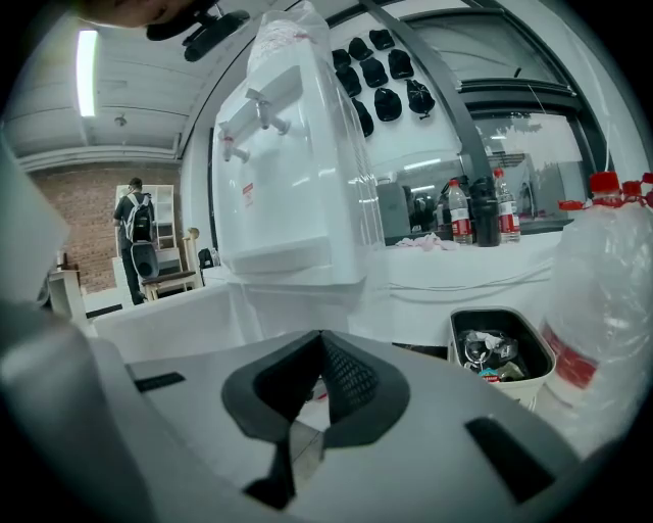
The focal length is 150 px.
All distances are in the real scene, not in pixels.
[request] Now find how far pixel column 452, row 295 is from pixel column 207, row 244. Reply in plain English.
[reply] The straight-line distance between pixel column 207, row 244 and pixel column 452, row 295 is 240.6 centimeters.
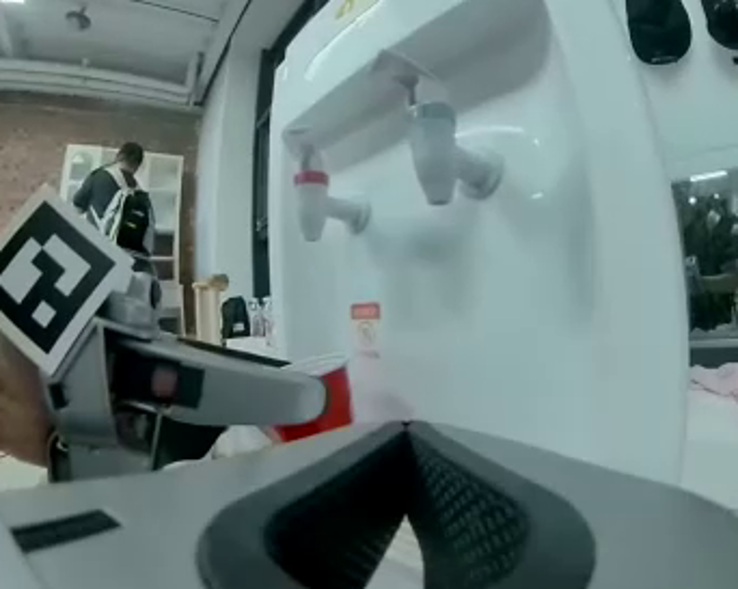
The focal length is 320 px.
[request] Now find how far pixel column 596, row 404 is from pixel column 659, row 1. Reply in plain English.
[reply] The straight-line distance between pixel column 659, row 1 and pixel column 596, row 404 is 88.6 centimeters.
